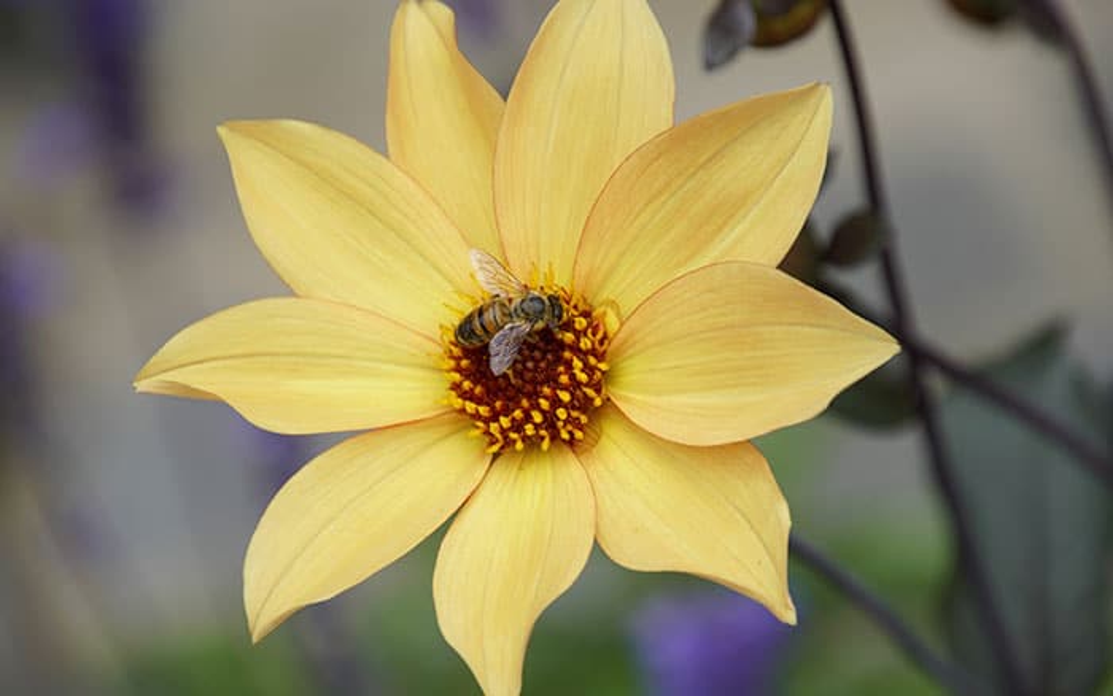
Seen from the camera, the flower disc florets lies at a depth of 28.7 centimeters.
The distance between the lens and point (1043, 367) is 35.6 centimeters.
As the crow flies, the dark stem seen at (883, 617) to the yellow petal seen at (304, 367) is 7.8 centimeters.
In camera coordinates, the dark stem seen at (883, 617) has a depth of 29.0 centimeters.
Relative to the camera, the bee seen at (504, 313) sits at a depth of 27.9 centimeters.
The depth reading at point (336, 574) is 26.1 centimeters.
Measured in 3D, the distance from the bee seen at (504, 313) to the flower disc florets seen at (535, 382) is 1.2 centimeters.
